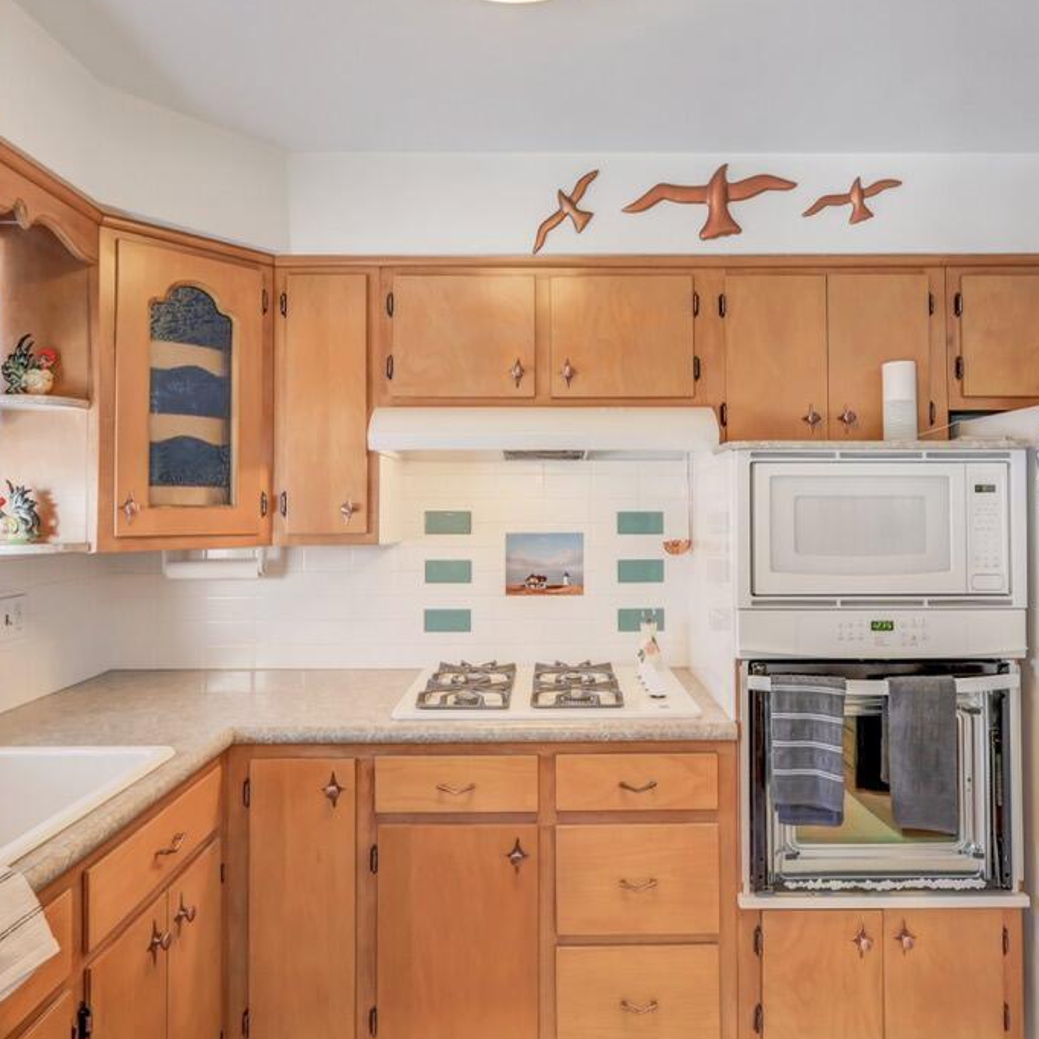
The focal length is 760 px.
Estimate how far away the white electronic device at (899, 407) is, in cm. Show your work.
Edges: (898, 360), (901, 444)
Actual size ≈ 22.7 cm
Size in the image = √((901 - 898)² + (444 - 360)²) = 84 px
Distance from the camera = focal length · actual size / size in the image = 760 · 22.7 / 84 = 205.4 cm
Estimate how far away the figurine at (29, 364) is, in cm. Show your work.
Edges: (30, 333), (30, 395)
Actual size ≈ 13.8 cm
Size in the image = 395 - 333 = 62 px
Distance from the camera = focal length · actual size / size in the image = 760 · 13.8 / 62 = 169.2 cm
